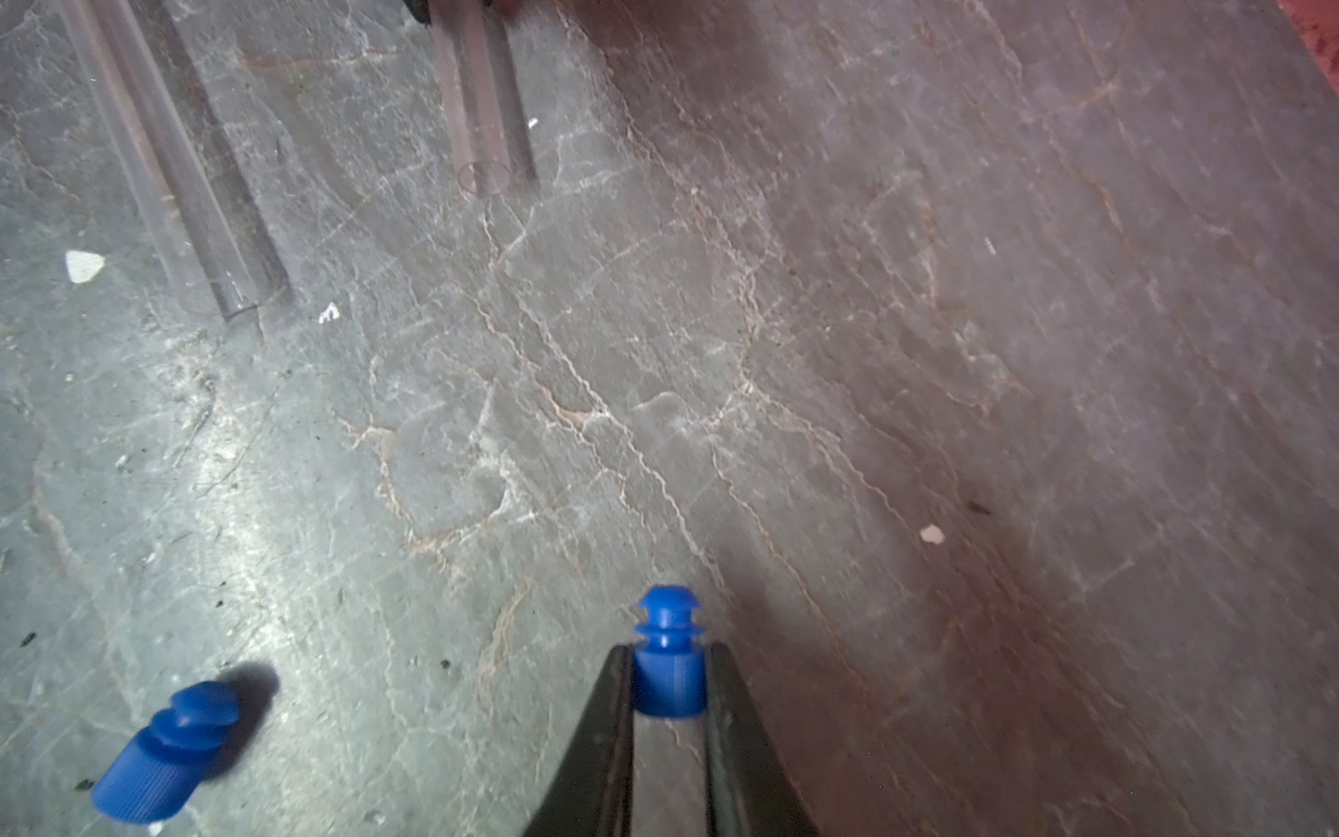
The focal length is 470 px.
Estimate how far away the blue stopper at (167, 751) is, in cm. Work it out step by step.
Physical size ≈ 1.6 cm
Edge pixels: (140, 730), (203, 778)
Apparent size = √((203 - 140)² + (778 - 730)²) = 79 px
Distance from the camera = focal length · physical size / apparent size = 470 · 1.6 / 79 = 9.5 cm
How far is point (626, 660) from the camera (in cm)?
8.9
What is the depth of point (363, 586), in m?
0.12
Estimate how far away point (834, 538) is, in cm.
14.0
